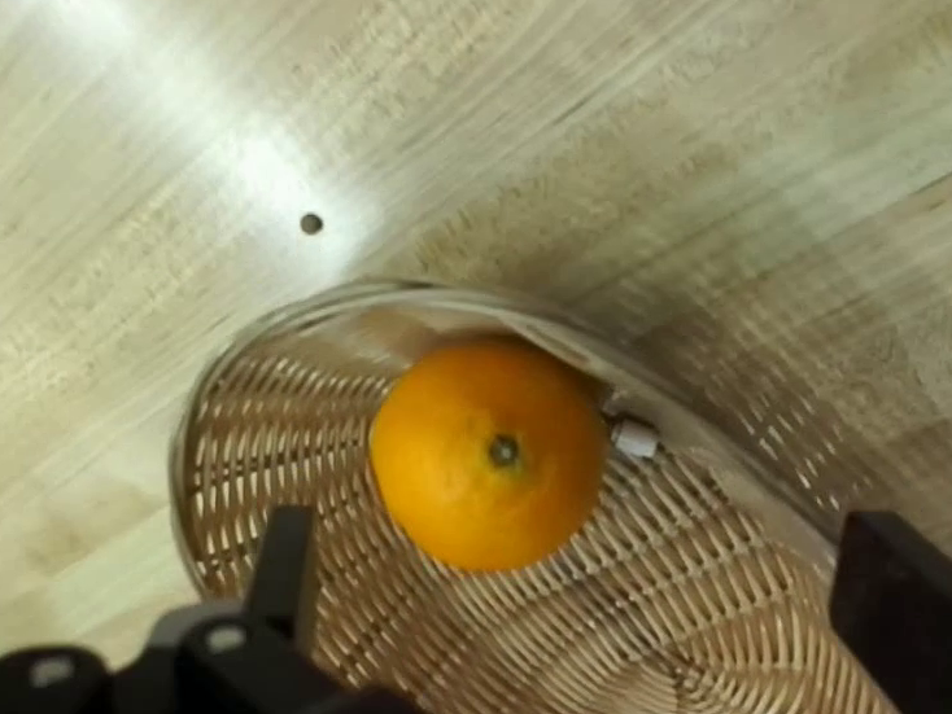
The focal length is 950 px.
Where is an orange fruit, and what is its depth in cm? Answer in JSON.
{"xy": [485, 443], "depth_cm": 21.0}
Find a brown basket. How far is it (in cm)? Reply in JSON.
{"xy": [646, 651], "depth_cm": 27.5}
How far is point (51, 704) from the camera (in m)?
0.099
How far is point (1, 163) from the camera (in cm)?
28.8
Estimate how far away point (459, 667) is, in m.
0.296
